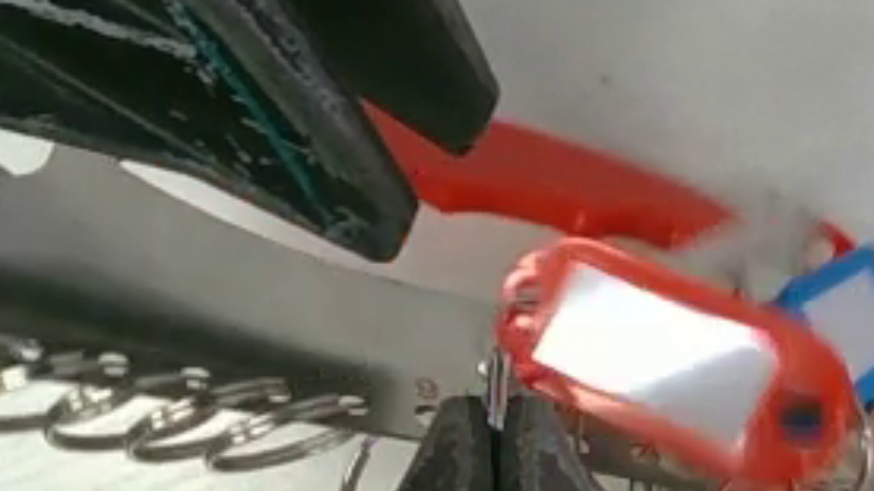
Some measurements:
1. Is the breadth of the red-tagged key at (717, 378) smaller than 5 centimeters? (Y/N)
Y
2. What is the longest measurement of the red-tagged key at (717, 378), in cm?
4.9 centimeters
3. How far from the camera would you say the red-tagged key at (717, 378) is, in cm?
15.8 centimeters
